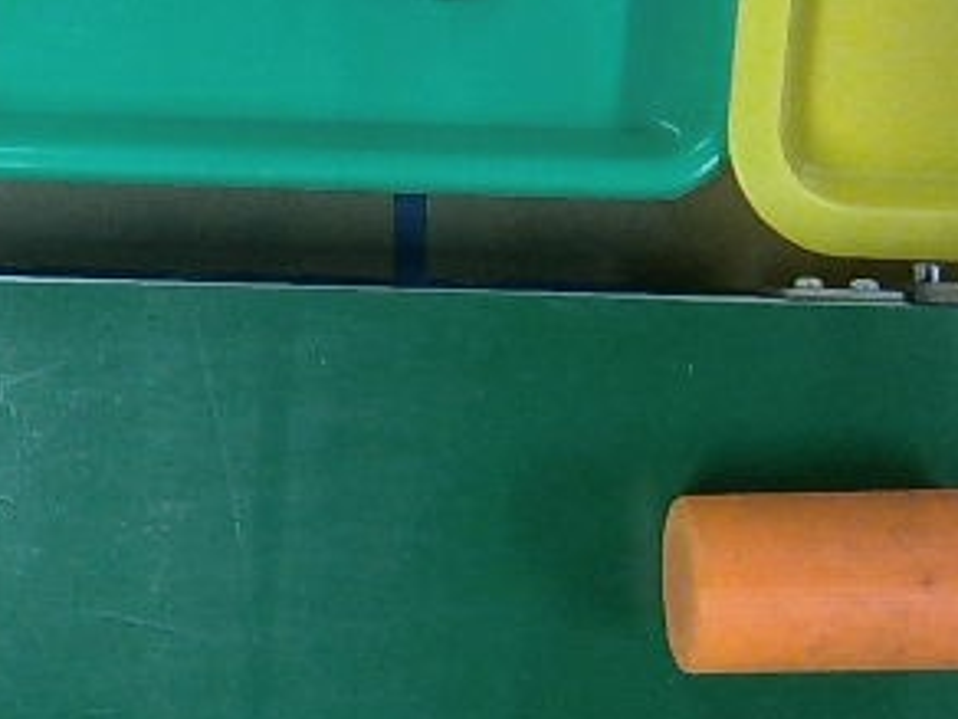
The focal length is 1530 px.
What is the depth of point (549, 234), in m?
0.466
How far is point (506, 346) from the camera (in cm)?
40.4
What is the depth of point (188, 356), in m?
0.406
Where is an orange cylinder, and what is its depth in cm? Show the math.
Location: (887, 579)
Edges: (846, 495), (850, 672)
Span in pixels = sqrt((850 - 846)^2 + (672 - 495)^2) = 177 px
Actual span ≈ 4.6 cm
Distance = focal length * actual span / span in pixels = 1530 * 4.6 / 177 = 39.8 cm
